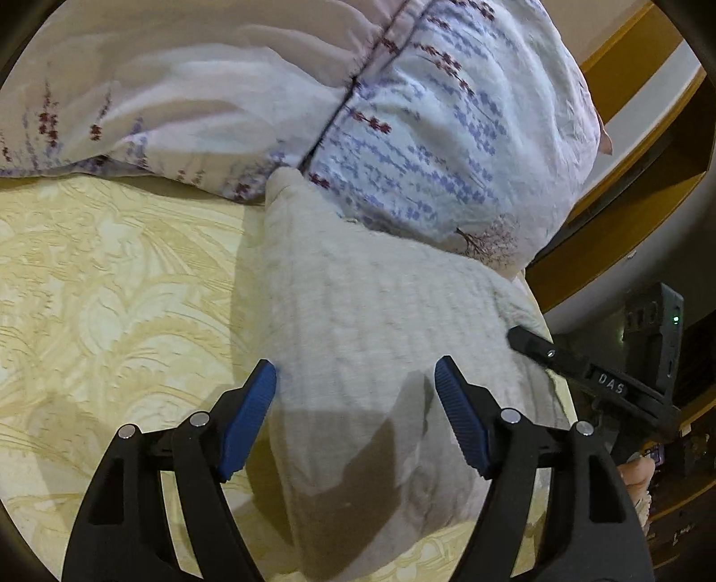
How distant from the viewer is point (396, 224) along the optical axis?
24.4cm

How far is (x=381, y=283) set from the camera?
0.518 feet

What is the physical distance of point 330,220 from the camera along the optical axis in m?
0.172

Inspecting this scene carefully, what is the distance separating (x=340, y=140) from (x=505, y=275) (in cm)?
30.5

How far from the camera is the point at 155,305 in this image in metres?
0.127

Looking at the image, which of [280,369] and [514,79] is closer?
[280,369]

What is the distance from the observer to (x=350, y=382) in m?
0.114

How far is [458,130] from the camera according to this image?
0.619 ft

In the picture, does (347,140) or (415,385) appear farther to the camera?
(347,140)

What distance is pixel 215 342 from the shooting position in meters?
0.140

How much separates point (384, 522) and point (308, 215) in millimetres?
174

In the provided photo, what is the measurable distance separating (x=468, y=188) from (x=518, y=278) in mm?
363

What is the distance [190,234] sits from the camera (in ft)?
0.530

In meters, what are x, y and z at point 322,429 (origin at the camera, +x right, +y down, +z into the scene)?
(-0.014, 0.057, 0.102)

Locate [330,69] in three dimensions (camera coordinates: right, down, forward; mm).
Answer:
(-20, -168, 159)

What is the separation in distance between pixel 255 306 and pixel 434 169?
0.180m

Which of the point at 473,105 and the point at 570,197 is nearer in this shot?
the point at 473,105
